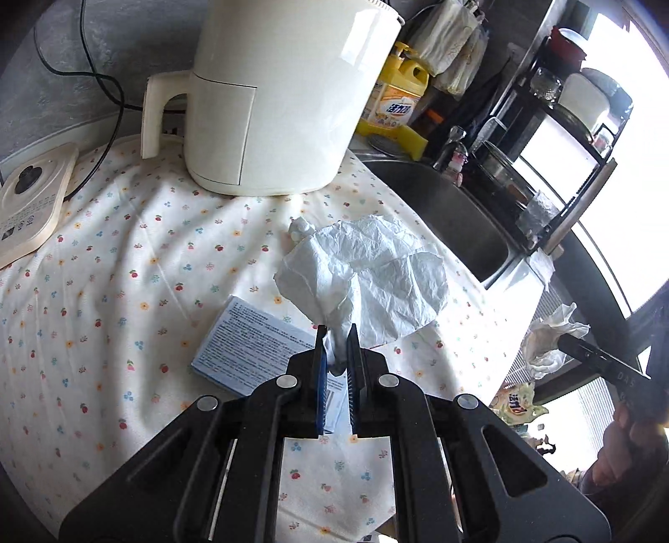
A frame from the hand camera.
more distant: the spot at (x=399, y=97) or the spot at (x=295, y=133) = spot at (x=399, y=97)
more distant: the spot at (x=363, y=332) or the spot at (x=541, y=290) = spot at (x=541, y=290)
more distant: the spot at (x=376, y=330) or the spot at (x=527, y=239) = spot at (x=527, y=239)
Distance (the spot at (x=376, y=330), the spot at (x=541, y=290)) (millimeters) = 524
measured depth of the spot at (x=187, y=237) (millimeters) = 218
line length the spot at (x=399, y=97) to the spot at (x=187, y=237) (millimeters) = 519
